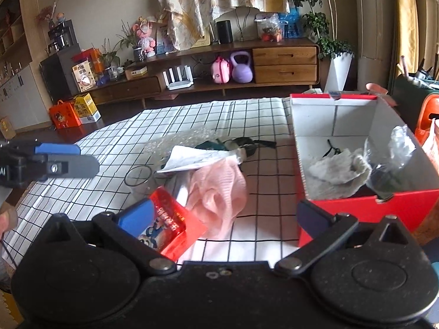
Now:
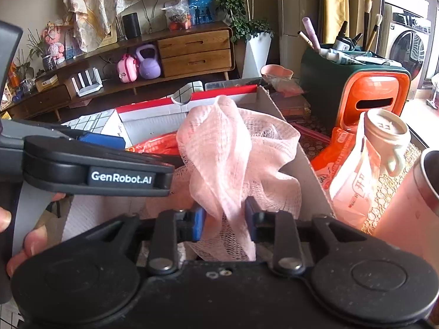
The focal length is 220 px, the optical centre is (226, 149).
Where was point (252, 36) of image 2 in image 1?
[336, 55]
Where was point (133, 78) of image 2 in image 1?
[225, 79]
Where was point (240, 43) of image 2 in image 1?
[326, 60]
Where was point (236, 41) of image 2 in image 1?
[323, 58]
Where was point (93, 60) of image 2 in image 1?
[185, 58]
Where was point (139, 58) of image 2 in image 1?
[232, 62]
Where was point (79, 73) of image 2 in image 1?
[170, 68]
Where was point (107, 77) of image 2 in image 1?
[197, 76]
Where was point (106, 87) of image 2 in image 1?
[196, 85]
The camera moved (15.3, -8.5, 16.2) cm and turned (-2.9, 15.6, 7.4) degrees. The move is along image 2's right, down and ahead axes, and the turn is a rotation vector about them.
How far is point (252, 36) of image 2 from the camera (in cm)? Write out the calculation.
Match in image 1: (336, 55)
Lens distortion: too large to triangulate
Estimated depth ≈ 140.2 cm
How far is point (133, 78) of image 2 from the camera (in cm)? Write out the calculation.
Match in image 1: (225, 79)
Lens distortion: too large to triangulate
Estimated depth ≈ 150.7 cm
